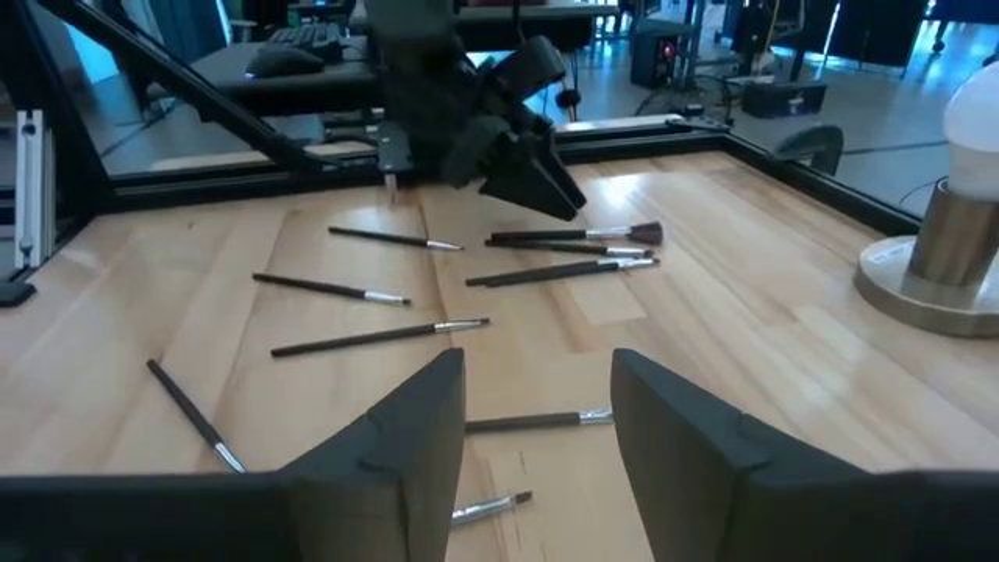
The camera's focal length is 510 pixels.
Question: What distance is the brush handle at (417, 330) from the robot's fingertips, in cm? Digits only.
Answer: 23.4

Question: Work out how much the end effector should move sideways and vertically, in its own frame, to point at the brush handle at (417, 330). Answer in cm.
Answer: left: 6.2; down: 9.0

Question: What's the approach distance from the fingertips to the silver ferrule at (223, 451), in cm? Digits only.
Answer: 11.0

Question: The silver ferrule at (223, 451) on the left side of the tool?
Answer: Yes

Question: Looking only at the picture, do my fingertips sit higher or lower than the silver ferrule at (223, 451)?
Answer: Higher

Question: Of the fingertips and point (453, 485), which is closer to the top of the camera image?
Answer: The fingertips

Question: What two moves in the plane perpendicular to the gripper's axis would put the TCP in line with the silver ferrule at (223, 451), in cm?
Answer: left: 14.7; down: 11.2

